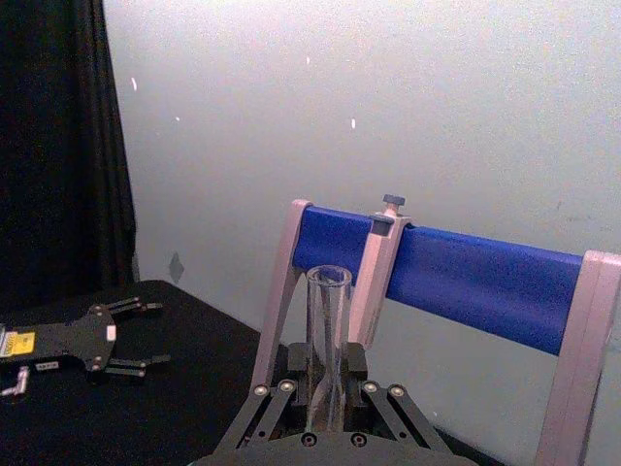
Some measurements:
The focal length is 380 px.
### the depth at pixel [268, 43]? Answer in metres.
Close to 0.564 metres.

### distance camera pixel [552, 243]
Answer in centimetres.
About 35.6 centimetres from the camera.

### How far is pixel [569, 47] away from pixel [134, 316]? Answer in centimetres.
Somewhere around 51.1 centimetres.

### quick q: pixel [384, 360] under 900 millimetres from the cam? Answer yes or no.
yes

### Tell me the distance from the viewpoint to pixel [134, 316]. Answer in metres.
The camera is 0.443 metres from pixel [134, 316].

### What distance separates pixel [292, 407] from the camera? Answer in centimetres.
13.1 centimetres, roughly.

